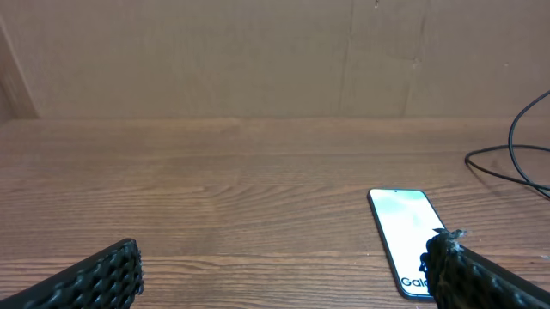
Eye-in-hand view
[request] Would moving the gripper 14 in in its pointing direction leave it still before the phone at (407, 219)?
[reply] No.
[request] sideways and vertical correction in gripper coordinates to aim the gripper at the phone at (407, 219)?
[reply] To line the gripper up with the phone at (407, 219) in its own frame, it should move 6.2 in to the right and 5.7 in down.
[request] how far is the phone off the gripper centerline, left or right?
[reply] 6.2 in to the right to line up with the phone.
